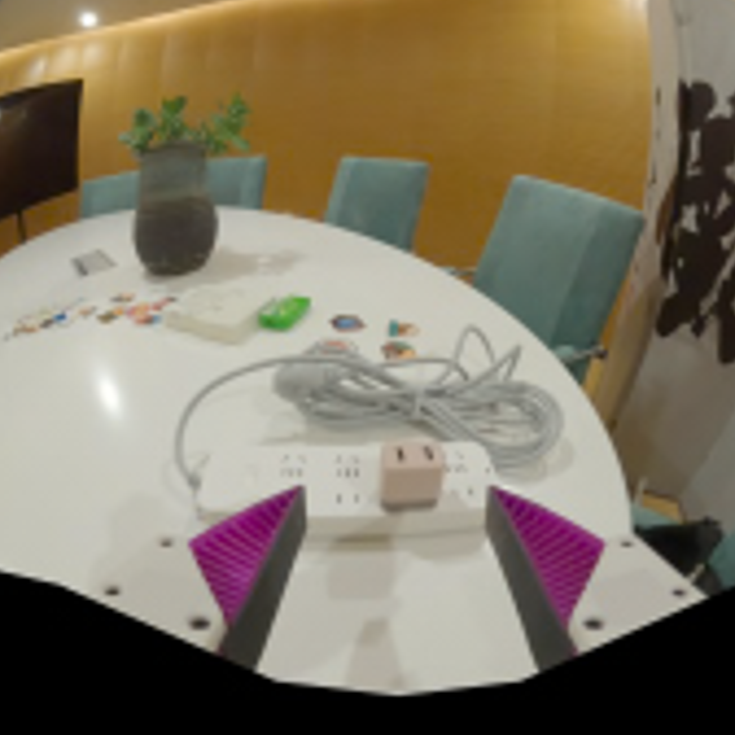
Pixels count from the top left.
The distance between the lens and the spot at column 146, row 273 is 75.4 centimeters.
Of the two, the spot at column 159, row 124 and the spot at column 413, row 527, the farther is the spot at column 159, row 124.
The spot at column 199, row 378 sits 42.9 centimeters from the camera.
The actual distance between the spot at column 413, row 527 and the spot at column 352, row 584 is close to 6.1 centimeters.
The depth at the spot at column 352, row 584 is 23.0 centimeters.
The estimated depth of the spot at column 295, row 89 from the camera is 262.6 centimeters.
The depth of the spot at column 588, row 98 is 151.6 centimeters.
In the real scene, the spot at column 199, row 378 and the spot at column 159, row 124 are separated by 57.5 centimeters, point to point.
